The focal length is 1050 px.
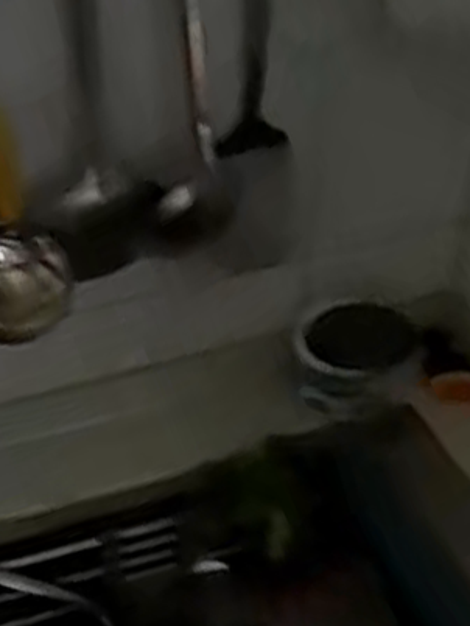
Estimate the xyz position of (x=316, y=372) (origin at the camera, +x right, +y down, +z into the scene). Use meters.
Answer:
(0.065, 0.049, 0.857)

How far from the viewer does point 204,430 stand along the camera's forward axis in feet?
2.81

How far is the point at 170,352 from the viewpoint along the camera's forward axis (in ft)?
2.79

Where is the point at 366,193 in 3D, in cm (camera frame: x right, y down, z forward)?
(10.5, -9.5, 87.2)

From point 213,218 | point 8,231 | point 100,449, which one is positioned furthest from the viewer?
point 100,449

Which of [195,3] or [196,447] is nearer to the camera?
[195,3]

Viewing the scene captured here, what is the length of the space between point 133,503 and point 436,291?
1.106 ft

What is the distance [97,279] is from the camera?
0.78 metres

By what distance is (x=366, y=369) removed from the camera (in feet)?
2.83

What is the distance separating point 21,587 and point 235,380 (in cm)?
23.6

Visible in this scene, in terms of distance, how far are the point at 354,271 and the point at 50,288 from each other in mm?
316

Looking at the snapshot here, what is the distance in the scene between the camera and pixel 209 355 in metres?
0.86

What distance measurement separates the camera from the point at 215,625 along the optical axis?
801mm

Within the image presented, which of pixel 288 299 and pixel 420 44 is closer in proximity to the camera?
pixel 420 44

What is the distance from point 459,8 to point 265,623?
476 millimetres

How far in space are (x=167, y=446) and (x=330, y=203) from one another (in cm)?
23.6

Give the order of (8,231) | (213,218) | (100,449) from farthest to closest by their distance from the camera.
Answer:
(100,449) > (213,218) > (8,231)

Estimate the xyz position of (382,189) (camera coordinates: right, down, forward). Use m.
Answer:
(0.118, -0.099, 0.876)

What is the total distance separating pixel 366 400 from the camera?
87.5 cm

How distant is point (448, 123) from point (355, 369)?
0.674ft

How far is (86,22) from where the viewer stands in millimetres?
673

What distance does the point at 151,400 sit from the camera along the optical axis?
0.85 metres

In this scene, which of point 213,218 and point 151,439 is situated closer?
point 213,218
